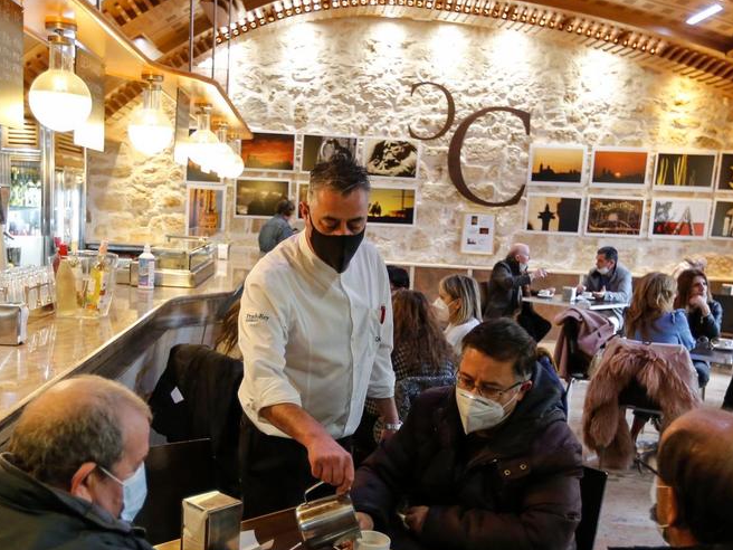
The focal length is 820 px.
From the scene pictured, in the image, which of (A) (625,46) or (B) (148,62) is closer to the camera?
(B) (148,62)

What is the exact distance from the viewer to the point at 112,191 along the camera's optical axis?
11342 millimetres

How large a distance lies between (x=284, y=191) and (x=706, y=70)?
19.7 feet

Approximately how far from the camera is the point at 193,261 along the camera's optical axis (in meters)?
6.57

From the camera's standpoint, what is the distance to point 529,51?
39.3 ft

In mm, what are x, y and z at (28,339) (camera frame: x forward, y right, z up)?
(3359, -1424, -271)

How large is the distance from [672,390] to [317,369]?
10.6 ft

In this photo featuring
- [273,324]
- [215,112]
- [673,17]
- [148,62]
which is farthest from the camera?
[673,17]

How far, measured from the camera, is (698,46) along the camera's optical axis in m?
10.8

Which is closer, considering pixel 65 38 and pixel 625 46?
pixel 65 38

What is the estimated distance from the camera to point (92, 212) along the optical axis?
11.3 m

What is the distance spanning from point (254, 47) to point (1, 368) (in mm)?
9421

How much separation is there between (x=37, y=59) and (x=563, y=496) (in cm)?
727

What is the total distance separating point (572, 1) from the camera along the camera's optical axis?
1063cm

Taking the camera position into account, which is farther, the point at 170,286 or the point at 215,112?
the point at 215,112

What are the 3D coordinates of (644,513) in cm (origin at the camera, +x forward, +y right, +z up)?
(532, 180, -155)

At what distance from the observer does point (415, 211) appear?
39.4 feet

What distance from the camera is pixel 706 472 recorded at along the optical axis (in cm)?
140

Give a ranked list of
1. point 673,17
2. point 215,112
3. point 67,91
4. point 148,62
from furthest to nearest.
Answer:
point 673,17
point 215,112
point 148,62
point 67,91

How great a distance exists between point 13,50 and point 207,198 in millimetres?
7451

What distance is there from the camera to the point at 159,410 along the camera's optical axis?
3431 millimetres

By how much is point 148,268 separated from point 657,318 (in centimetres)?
376

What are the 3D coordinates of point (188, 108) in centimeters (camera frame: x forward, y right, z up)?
(696, -152, 140)
